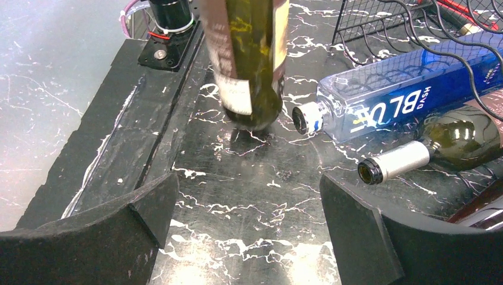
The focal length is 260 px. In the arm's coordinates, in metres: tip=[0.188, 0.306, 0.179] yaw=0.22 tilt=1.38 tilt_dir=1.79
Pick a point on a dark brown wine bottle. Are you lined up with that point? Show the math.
Dark brown wine bottle: at (479, 215)
Spot straight below the gripper: (248, 232)
Error right in the image ≈ 0.221 m
Error up in the image ≈ 0.002 m
Image right, in the arm's axes = (cos(yaw), sin(yaw)) = (cos(0.22), sin(0.22)) = (0.976, 0.218)
Image up, in the arm's axes = (-sin(yaw), cos(yaw)) = (-0.218, 0.976)
Move = error right × image right + error up × image up = 0.221 × (0.976, 0.218) + 0.002 × (-0.218, 0.976) = (0.215, 0.050) m
New position = tip + move = (0.188, 0.306) + (0.215, 0.050) = (0.403, 0.356) m
Length of the move = √(0.215² + 0.050²) = 0.221 m
Lined up (within 0.02 m)? 0.221 ≥ 0.02, so no
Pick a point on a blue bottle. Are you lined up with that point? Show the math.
Blue bottle: at (383, 92)
Spot straight below the gripper: (248, 232)
Error right in the image ≈ 0.146 m
Error up in the image ≈ 0.125 m
Image right, in the arm's axes = (cos(yaw), sin(yaw)) = (cos(0.22), sin(0.22)) = (0.976, 0.218)
Image up, in the arm's axes = (-sin(yaw), cos(yaw)) = (-0.218, 0.976)
Move = error right × image right + error up × image up = 0.146 × (0.976, 0.218) + 0.125 × (-0.218, 0.976) = (0.115, 0.154) m
New position = tip + move = (0.188, 0.306) + (0.115, 0.154) = (0.303, 0.460) m
Length of the move = √(0.115² + 0.154²) = 0.192 m
Lined up (within 0.02 m)? 0.192 ≥ 0.02, so no
